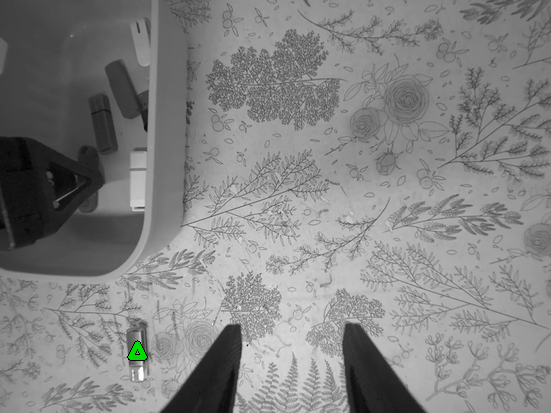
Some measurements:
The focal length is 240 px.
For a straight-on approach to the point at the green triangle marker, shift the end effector 15.4 cm left and 13.9 cm down.
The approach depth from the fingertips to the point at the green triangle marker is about 8.4 cm.
